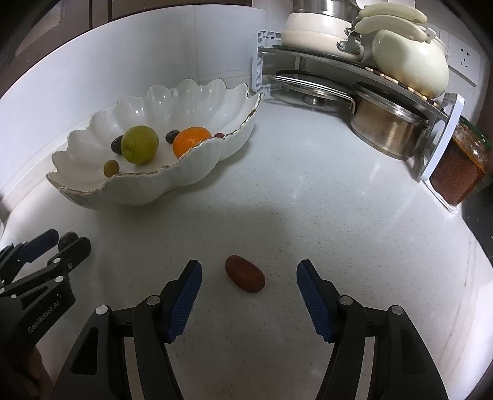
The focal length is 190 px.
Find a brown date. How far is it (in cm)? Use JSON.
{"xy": [245, 278], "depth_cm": 12.1}
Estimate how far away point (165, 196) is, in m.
0.185
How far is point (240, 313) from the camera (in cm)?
11.7
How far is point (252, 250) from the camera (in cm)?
14.9
